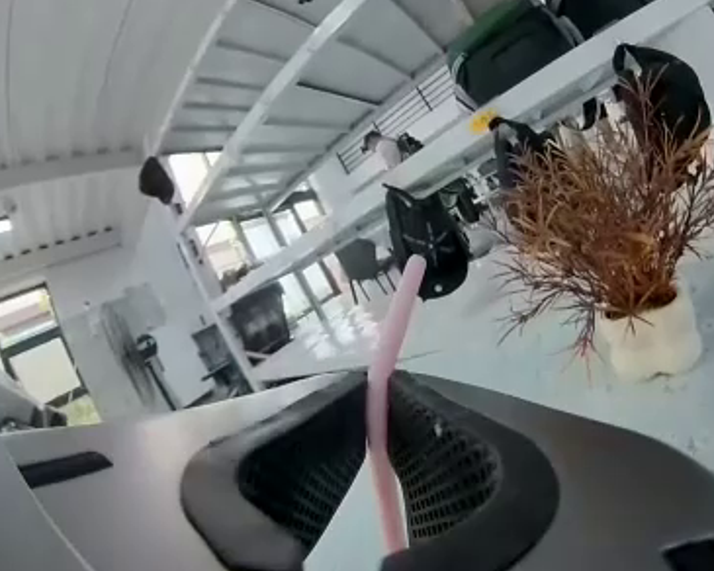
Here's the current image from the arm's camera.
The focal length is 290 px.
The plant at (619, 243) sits 161 millimetres from the camera.
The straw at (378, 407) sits 107 millimetres from the camera.
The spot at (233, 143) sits 876 millimetres from the camera.
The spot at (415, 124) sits 4972 millimetres from the camera.
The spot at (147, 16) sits 1200 millimetres from the camera.
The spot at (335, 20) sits 533 millimetres from the camera.
